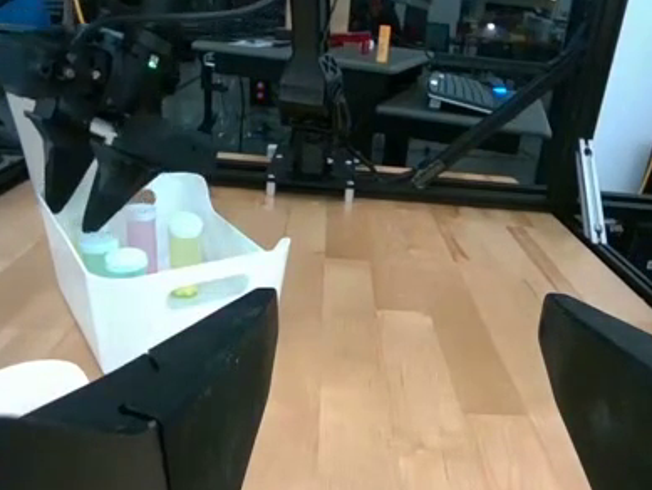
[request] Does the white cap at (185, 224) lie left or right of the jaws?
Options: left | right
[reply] left
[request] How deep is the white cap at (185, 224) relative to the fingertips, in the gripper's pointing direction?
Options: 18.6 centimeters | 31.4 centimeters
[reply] 31.4 centimeters
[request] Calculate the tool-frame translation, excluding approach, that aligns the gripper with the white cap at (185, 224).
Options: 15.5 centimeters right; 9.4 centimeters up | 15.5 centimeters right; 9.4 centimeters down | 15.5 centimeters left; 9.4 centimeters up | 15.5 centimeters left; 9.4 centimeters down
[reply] 15.5 centimeters left; 9.4 centimeters down
